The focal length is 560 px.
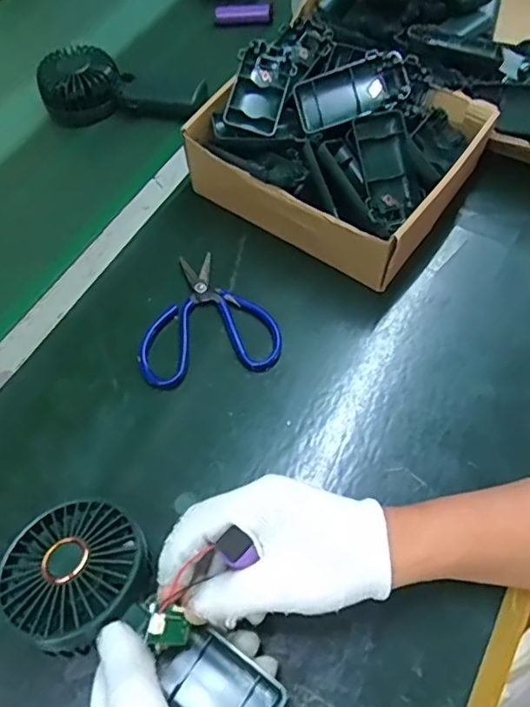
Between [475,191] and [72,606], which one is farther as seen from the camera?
[475,191]

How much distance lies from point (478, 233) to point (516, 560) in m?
0.291

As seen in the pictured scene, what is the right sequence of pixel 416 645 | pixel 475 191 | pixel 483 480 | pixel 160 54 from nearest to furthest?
pixel 416 645 → pixel 483 480 → pixel 475 191 → pixel 160 54

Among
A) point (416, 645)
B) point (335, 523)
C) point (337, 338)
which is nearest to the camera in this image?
point (335, 523)

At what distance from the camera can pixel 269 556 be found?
30.5 centimetres

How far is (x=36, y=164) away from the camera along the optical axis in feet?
2.014

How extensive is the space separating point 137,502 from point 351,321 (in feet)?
0.719

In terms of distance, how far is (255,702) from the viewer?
30.2 cm

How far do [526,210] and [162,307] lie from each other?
0.337 metres

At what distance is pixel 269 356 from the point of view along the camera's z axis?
1.452 ft

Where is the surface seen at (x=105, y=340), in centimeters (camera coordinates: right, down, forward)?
(-13.1, -1.1, 45.9)

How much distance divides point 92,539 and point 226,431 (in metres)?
0.122

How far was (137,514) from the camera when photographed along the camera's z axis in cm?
38.8

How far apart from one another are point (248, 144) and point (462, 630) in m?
0.395

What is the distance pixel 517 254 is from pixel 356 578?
32.4 cm

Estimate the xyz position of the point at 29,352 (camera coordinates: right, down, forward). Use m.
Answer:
(-0.193, -0.001, 0.459)

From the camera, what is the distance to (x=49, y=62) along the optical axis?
585 millimetres

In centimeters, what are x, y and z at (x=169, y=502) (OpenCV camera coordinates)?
(-6.7, 10.5, 39.2)

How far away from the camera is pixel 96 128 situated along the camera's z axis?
2.000ft

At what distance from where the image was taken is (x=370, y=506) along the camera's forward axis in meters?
0.324

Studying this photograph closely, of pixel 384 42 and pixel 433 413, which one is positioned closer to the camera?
pixel 433 413

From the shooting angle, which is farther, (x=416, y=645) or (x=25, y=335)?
(x=25, y=335)

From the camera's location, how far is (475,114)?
1.591ft
